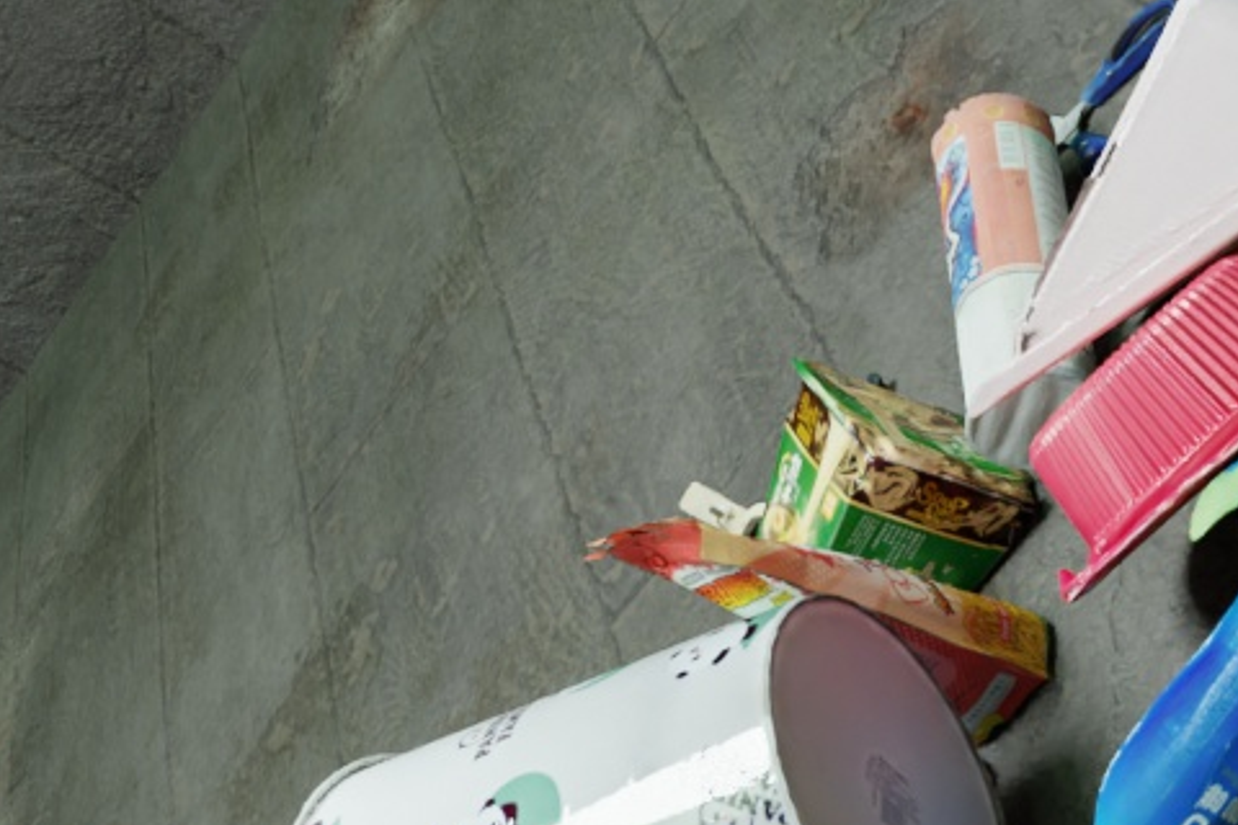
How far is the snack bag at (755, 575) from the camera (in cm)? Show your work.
Edges: (638, 524), (1027, 706)
Actual size across the view ≈ 20.1 cm
Apparent size = √((1027 - 638)² + (706 - 524)²) = 429 px
Focal length ≈ 2370 px
Depth = focal length × actual size / apparent size = 2370 × 20.1 / 429 = 111.0 cm
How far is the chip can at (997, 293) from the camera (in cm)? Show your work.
Edges: (981, 94), (1025, 466)
Actual size across the view ≈ 19.5 cm
Apparent size = √((1025 - 981)² + (466 - 94)²) = 375 px
Depth = focal length × actual size / apparent size = 2370 × 19.5 / 375 = 123.2 cm
